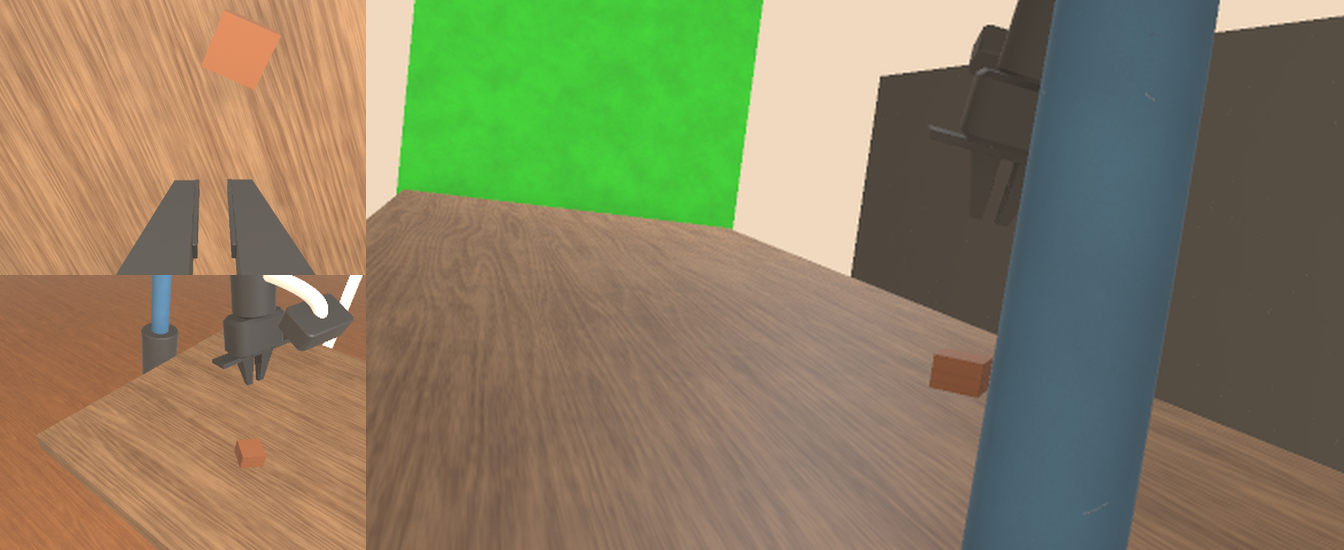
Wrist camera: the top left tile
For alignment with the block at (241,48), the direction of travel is right.
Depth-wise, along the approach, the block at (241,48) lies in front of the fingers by 10.4 centimeters.
